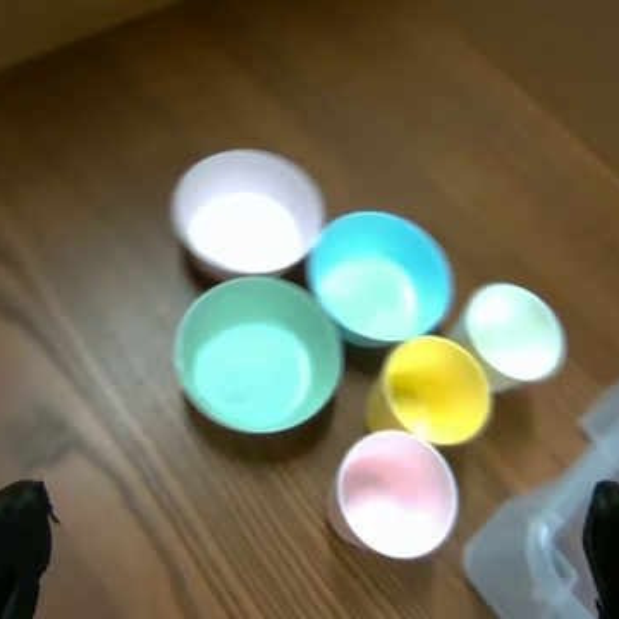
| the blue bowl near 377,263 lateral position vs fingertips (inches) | 2 right |
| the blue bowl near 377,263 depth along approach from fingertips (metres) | 0.41 |
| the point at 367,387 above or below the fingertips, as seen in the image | above |
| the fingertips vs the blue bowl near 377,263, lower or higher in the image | lower |
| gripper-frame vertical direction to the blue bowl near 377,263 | down |
